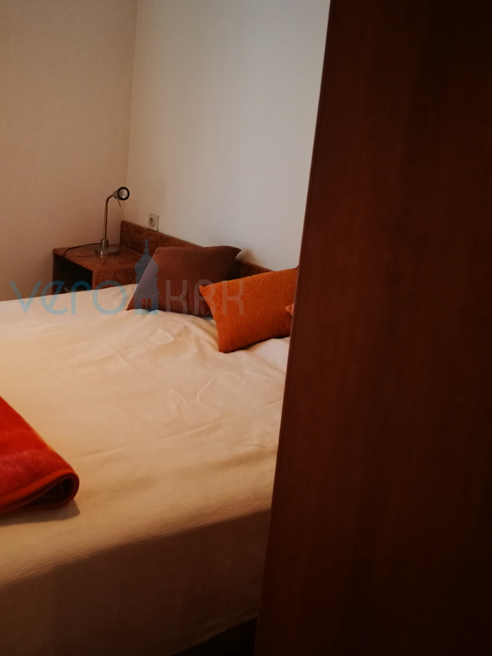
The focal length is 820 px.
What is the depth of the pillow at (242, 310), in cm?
314.2
